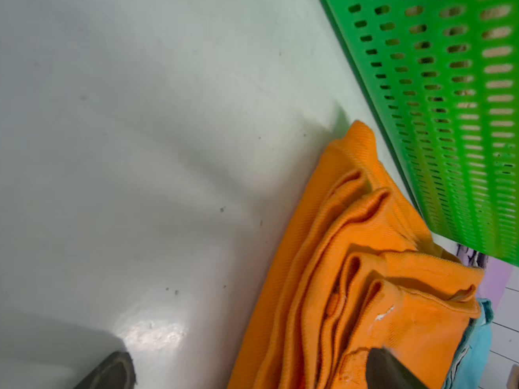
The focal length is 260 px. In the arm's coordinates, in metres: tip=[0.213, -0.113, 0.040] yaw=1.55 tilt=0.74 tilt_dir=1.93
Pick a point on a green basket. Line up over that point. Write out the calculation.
Green basket: at (473, 52)
Where the gripper would land: (193, 321)
Error right in the image ≈ 0.096 m
Error up in the image ≈ 0.104 m
Image right, in the arm's axes = (cos(yaw), sin(yaw)) = (cos(1.55), sin(1.55)) = (0.021, 1.000)
Image up, in the arm's axes = (-sin(yaw), cos(yaw)) = (-1.000, 0.021)
Move = error right × image right + error up × image up = 0.096 × (0.021, 1.000) + 0.104 × (-1.000, 0.021) = (-0.102, 0.098) m
New position = tip + move = (0.213, -0.113) + (-0.102, 0.098) = (0.111, -0.015) m
Length of the move = √((-0.102)² + 0.098²) = 0.141 m
Lined up already (within 0.02 m)? 0.141 ≥ 0.02, so no
